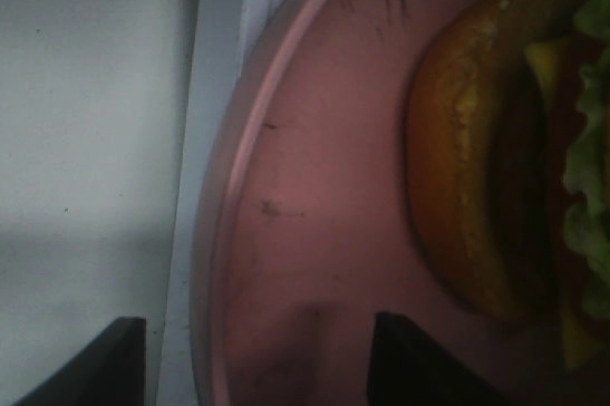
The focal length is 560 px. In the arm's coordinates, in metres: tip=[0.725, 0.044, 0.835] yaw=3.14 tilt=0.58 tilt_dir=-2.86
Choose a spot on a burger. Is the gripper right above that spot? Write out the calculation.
Burger: pixel (510, 118)
Where the gripper would land: (121, 257)
Offset right in the picture: about 0.084 m
Offset up in the picture: about 0.048 m
Picture right, in the arm's axes = (cos(yaw), sin(yaw)) = (cos(3.14), sin(3.14)) = (-1.000, 0.002)
Picture up, in the arm's axes = (-sin(yaw), cos(yaw)) = (-0.002, -1.000)
Move = offset right * picture right + offset up * picture up = 0.084 * (-1.000, 0.002) + 0.048 * (-0.002, -1.000) = (-0.084, -0.048) m
Goal = tip + move = (0.725, 0.044) + (-0.084, -0.048) = (0.641, -0.004) m
Distance to move = sqrt((-0.084)^2 + (-0.048)^2) = 0.097 m
Lined up (within 0.02 m)? 0.097 >= 0.02, so no
